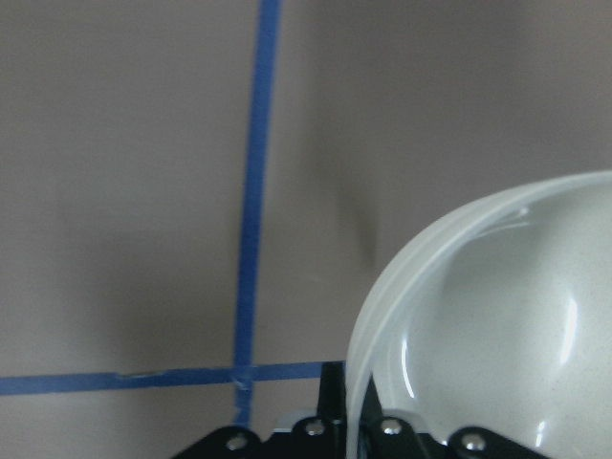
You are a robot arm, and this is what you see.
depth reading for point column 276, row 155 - 21.8 cm
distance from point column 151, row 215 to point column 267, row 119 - 7.2 cm
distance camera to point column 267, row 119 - 21.3 cm
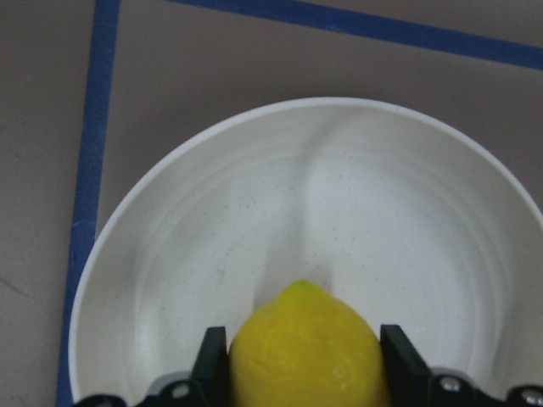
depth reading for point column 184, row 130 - 16.8 cm
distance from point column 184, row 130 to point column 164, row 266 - 5.8 cm
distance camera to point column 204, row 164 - 15.4 cm
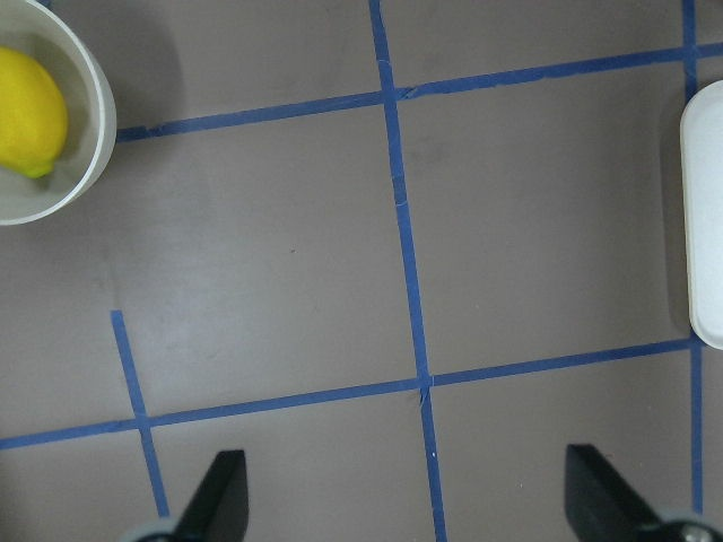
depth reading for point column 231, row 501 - 13.0 cm
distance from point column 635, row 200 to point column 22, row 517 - 60.1 cm
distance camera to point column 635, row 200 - 42.9 cm
